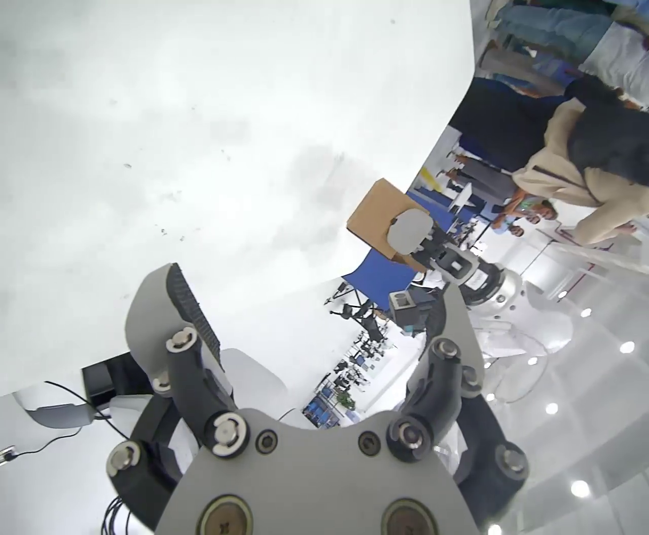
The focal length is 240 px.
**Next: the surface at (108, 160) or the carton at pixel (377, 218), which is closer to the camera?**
the surface at (108, 160)

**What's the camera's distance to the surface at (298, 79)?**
0.230 m

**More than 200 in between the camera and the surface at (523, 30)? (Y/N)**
N

